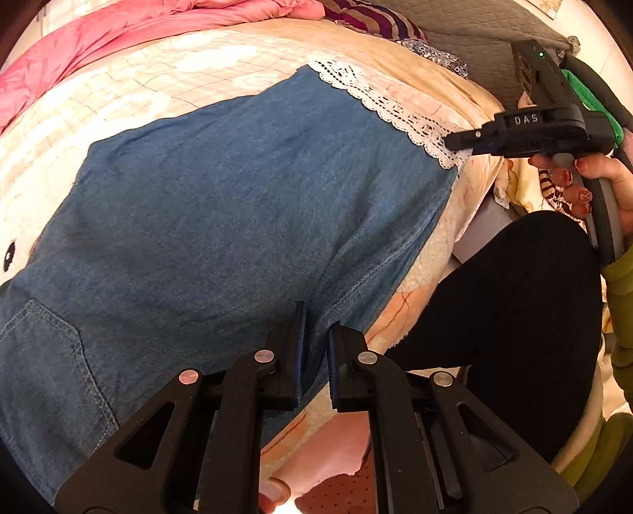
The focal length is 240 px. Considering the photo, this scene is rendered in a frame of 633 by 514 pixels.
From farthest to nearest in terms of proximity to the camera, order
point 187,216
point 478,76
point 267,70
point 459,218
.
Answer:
point 478,76 → point 267,70 → point 459,218 → point 187,216

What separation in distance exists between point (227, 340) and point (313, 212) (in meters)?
0.087

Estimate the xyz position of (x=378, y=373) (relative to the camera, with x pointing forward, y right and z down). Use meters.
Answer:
(0.067, 0.019, 0.037)

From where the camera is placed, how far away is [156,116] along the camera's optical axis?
0.585 feet

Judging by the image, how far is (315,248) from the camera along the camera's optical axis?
0.445ft

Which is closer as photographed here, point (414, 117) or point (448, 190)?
point (448, 190)

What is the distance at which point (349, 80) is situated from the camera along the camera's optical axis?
0.217 m

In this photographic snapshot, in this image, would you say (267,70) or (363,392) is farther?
(267,70)

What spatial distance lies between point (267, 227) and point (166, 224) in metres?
0.059

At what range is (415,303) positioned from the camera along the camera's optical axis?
0.167 metres

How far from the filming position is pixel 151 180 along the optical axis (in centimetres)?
12.7

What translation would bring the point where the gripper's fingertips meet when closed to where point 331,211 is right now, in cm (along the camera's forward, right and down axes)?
(1.7, 1.0, -6.0)

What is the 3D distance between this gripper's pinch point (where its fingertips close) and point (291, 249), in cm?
3.9

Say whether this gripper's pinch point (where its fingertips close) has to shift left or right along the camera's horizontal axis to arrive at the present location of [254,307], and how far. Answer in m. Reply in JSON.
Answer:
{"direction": "left", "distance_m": 0.030}

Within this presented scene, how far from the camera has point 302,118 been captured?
185 mm

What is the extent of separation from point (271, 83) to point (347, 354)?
0.983 ft

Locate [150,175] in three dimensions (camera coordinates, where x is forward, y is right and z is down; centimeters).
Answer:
(12.9, -10.9, -5.1)

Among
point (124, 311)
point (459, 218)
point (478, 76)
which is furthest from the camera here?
point (478, 76)

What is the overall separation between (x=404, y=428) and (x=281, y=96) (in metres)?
0.250

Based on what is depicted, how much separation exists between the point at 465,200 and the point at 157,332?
28.6 centimetres

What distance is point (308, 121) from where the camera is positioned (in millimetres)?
184

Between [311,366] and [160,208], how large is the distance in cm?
12.1

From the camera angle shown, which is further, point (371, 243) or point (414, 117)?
point (414, 117)

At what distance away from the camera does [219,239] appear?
125 mm

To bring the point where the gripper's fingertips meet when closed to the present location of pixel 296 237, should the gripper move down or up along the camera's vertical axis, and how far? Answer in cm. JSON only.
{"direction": "up", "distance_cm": 4.3}

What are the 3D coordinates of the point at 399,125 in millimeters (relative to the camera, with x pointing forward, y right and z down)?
(203, 81, -123)

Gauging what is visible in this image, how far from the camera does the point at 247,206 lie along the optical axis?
5.41 inches
